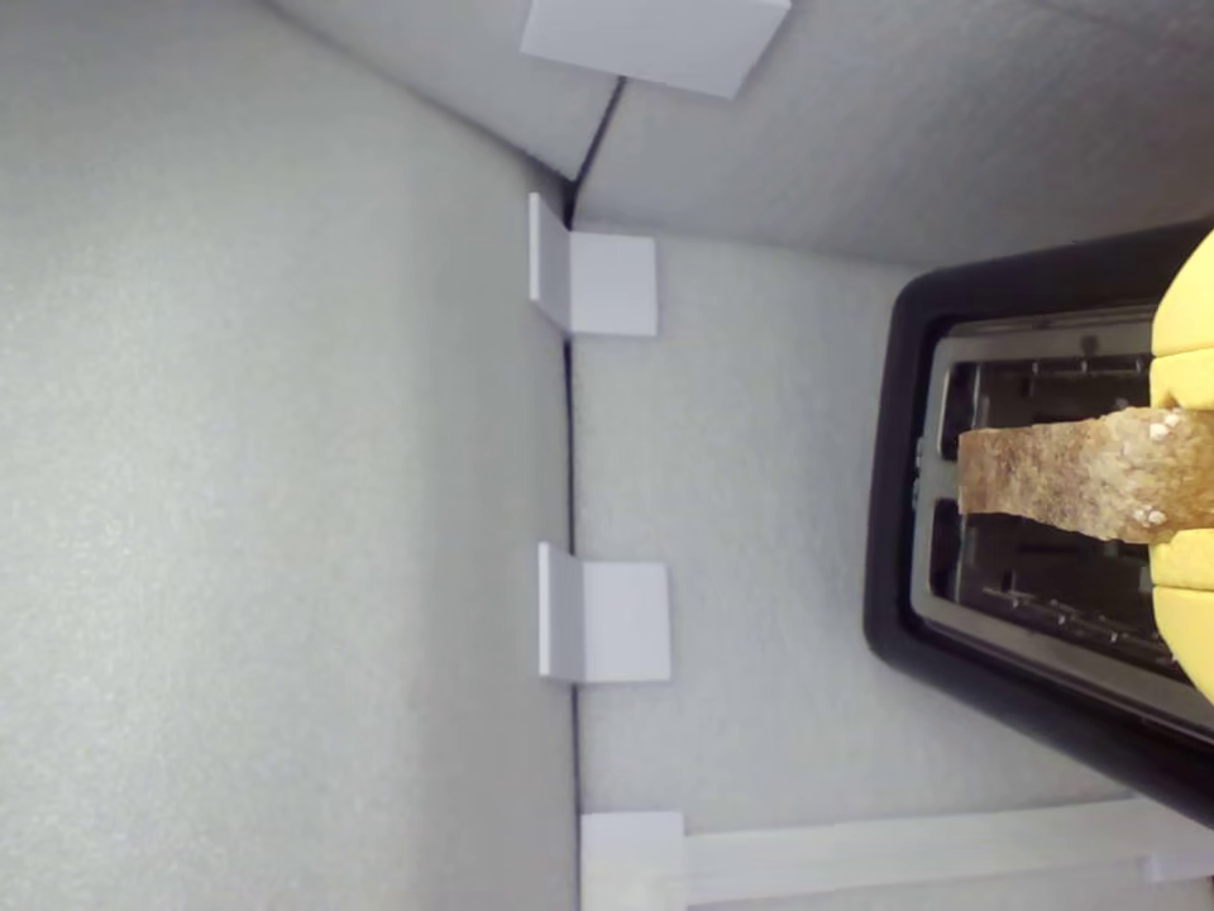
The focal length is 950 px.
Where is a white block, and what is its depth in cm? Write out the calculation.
Location: (675, 42)
Edges: (521, 49), (765, 49)
Apparent span = 765 - 521 = 244 px
Actual span ≈ 12.0 cm
Distance = focal length · actual span / apparent span = 950 · 12.0 / 244 = 46.7 cm
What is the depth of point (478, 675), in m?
0.442
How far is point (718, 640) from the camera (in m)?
0.571
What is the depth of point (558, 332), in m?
0.583
